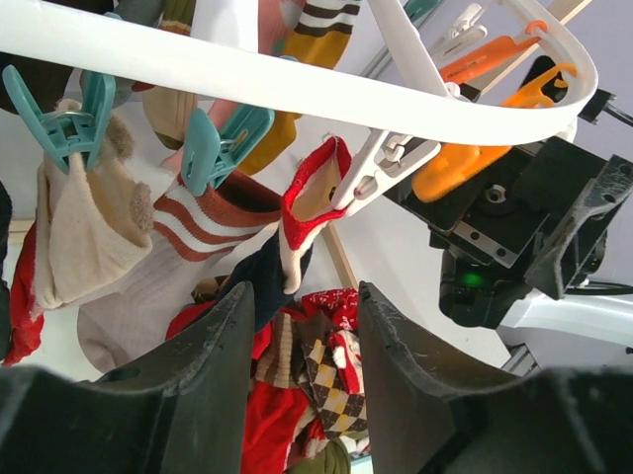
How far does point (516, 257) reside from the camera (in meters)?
0.283

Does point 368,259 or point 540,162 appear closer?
point 540,162

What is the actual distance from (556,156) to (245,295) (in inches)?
9.67

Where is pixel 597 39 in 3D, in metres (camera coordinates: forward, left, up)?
(0.725, -0.479, 0.336)

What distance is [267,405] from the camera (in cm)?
43.2

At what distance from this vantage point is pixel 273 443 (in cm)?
43.2

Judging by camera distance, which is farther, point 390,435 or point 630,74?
point 630,74

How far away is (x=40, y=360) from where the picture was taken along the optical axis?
1.482ft

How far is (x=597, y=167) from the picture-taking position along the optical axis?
0.273 meters

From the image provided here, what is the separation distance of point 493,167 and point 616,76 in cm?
60.8

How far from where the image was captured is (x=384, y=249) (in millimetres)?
854

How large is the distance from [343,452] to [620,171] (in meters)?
0.398

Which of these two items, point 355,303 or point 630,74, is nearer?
point 355,303

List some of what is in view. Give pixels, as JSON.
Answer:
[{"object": "white clip", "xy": [384, 163]}, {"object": "hanger", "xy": [136, 64]}]

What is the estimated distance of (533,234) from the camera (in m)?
0.285

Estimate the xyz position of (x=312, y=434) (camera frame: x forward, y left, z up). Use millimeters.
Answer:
(457, 5, -213)

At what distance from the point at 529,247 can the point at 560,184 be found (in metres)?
0.046

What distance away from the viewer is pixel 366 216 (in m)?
0.872
